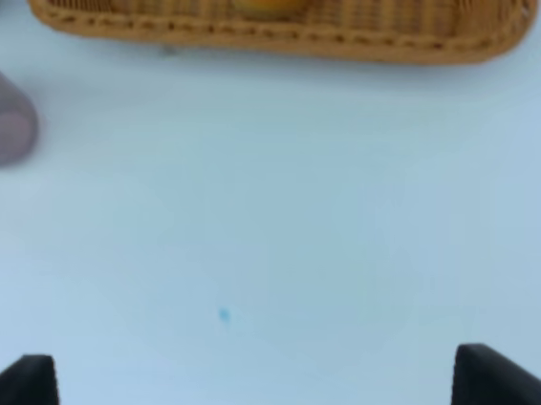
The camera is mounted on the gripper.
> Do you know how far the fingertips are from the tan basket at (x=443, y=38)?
~28.7 cm.
